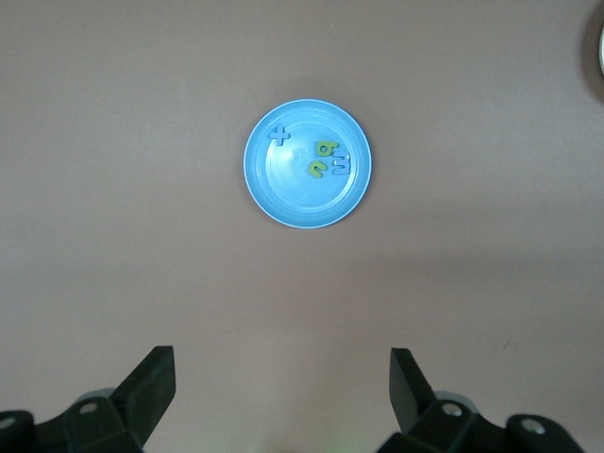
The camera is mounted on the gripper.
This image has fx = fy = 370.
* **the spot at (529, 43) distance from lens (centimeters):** 55
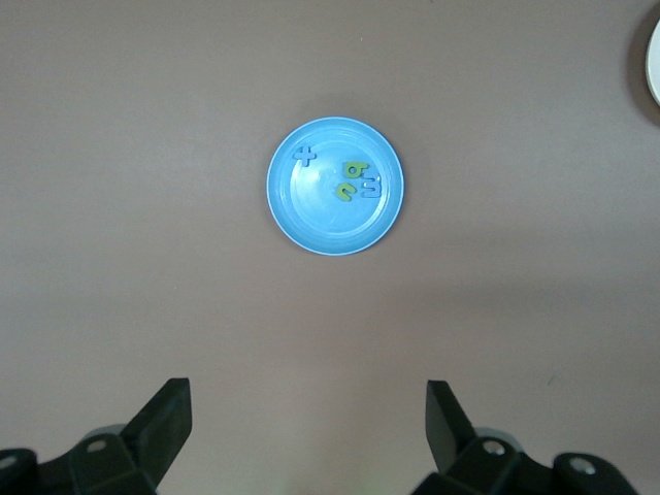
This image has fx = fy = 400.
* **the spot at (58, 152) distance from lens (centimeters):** 61
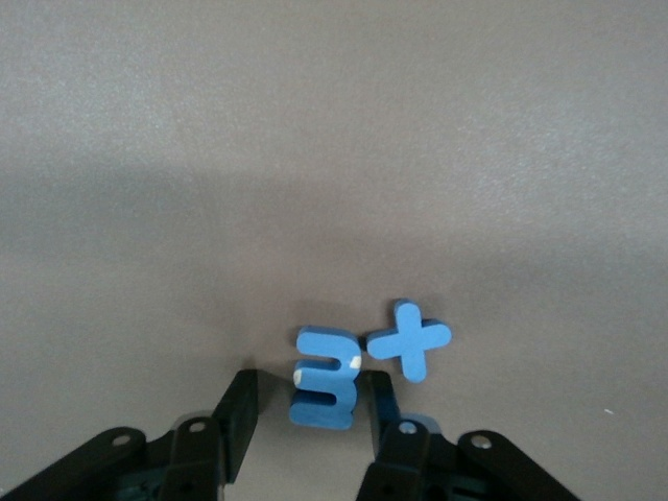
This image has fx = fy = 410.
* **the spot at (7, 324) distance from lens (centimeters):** 15
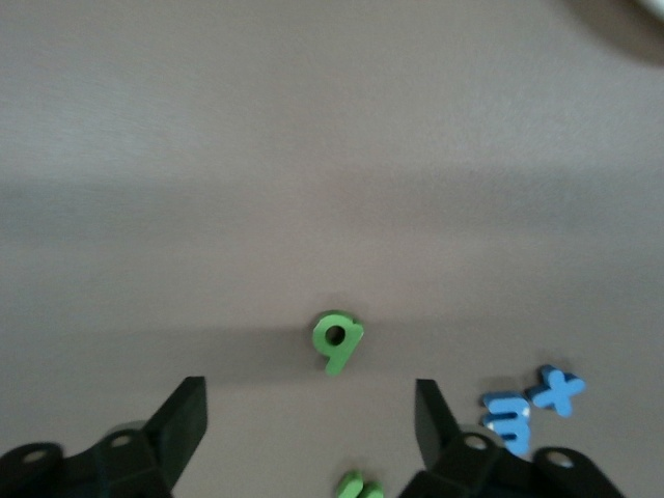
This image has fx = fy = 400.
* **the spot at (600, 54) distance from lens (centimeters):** 19
